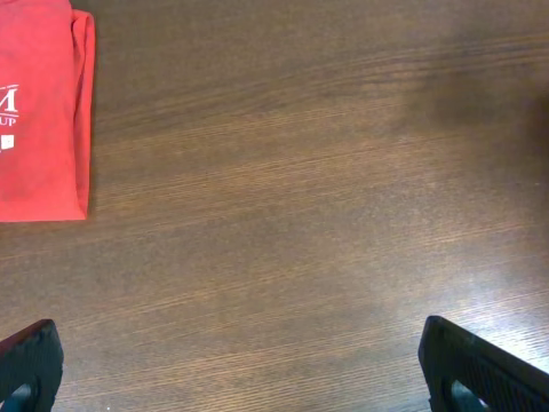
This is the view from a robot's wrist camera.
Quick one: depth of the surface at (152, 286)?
0.328 m
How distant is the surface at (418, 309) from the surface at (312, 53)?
0.280 m
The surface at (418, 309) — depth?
0.349 m
